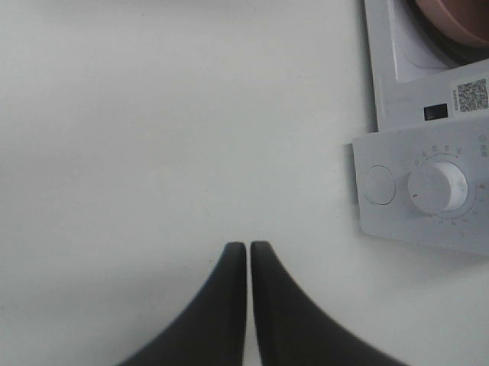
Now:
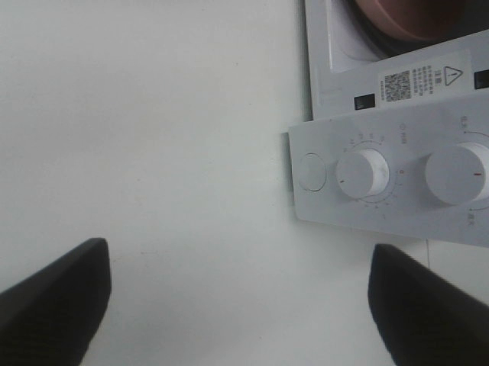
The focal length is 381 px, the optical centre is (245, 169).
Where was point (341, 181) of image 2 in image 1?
[414, 196]
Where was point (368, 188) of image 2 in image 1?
[445, 204]
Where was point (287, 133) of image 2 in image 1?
[351, 145]
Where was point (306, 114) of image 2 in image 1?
[369, 125]
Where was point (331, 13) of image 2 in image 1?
[396, 22]
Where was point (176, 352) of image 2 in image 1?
hidden
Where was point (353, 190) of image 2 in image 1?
[427, 205]
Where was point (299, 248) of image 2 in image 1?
[365, 262]
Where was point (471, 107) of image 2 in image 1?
out of view
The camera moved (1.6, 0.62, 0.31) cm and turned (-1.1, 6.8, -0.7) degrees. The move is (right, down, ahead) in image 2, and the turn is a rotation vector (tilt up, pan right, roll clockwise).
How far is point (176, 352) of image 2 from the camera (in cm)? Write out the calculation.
Match in image 1: hidden, so can't triangulate
Depth ≈ 31.7 cm
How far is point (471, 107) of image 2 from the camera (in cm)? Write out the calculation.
Match in image 1: out of view, so can't triangulate
Depth ≈ 23.0 cm
